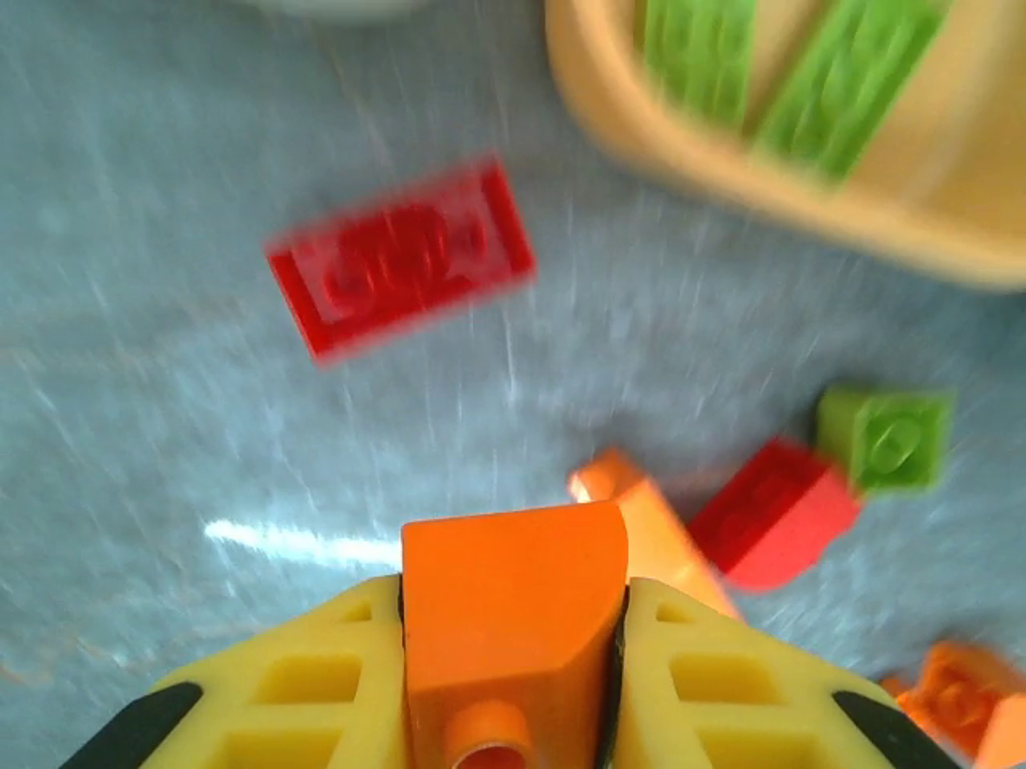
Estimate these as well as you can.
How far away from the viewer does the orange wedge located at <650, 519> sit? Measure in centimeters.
Around 18.1 centimeters.
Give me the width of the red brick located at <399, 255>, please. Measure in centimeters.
Best guess: 3.1 centimeters.
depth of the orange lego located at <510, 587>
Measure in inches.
Close to 3.0 inches.
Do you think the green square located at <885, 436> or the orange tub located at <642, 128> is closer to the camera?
The orange tub is nearer the lens.
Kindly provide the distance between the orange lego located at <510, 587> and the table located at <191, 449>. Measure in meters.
That's roughly 0.144 meters.
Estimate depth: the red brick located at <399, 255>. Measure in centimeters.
Roughly 16.3 centimeters.
